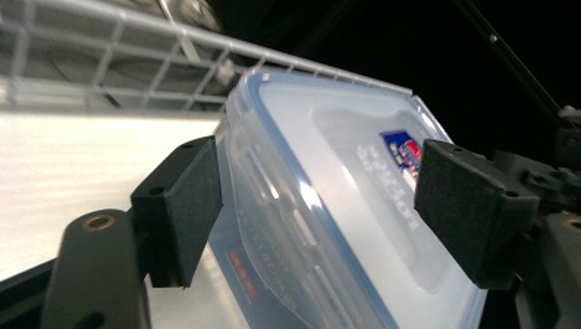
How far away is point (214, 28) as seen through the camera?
5.983ft

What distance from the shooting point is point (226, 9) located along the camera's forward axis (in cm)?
177.9

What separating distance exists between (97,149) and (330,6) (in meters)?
1.47

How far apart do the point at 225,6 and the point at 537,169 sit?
6.137 ft

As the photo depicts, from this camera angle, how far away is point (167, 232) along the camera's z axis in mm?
74

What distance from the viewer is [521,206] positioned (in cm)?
7.0

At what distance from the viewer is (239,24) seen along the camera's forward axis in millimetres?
1745

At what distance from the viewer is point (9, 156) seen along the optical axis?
13.5cm

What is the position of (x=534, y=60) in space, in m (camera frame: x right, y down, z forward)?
(0.598, -0.253, 0.760)

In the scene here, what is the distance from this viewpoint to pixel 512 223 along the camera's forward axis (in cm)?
7.2

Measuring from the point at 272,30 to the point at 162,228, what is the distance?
1705mm

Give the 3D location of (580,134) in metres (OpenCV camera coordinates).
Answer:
(0.251, -0.026, 0.268)

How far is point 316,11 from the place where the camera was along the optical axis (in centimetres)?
146.7

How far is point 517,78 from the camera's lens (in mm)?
801

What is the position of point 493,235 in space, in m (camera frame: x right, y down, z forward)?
(0.047, 0.016, 0.072)
